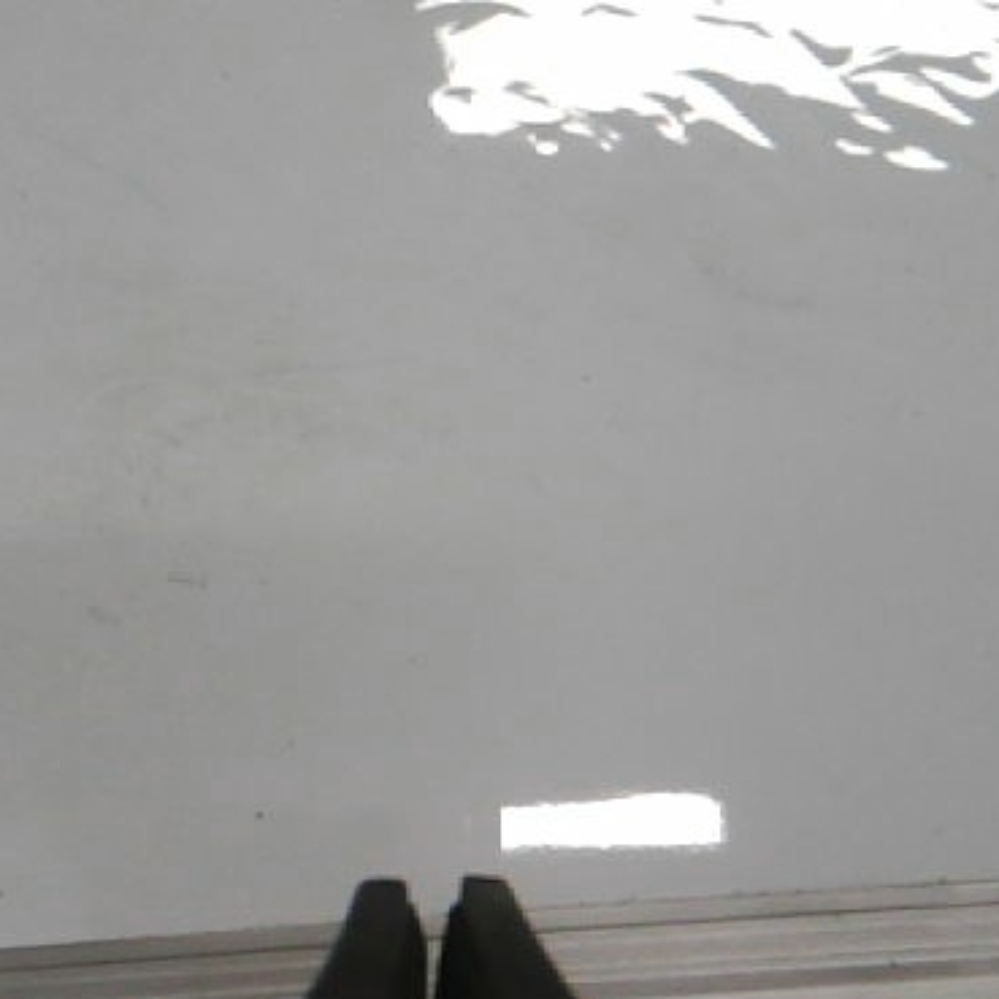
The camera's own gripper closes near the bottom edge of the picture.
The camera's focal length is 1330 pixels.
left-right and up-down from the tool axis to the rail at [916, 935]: right by 65 millimetres / down by 31 millimetres
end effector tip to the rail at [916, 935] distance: 87 millimetres
